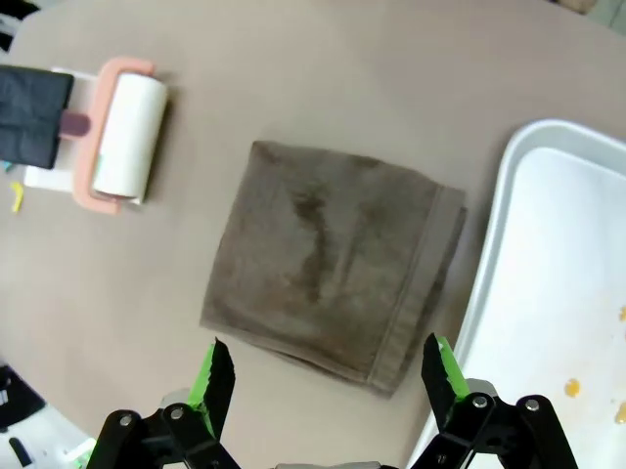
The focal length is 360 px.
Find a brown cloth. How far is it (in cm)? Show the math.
Pixel: (323, 265)
Opposite edges: (227, 223), (439, 296)
Size in the image = sqrt((439 - 227)^2 + (296 - 223)^2) = 224 px
Actual size: about 16.9 cm
Distance from the camera = focal length * actual size / size in the image = 360 * 16.9 / 224 = 27.2 cm
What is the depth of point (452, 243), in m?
0.23
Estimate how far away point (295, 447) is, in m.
0.28
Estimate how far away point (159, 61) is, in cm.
31.0
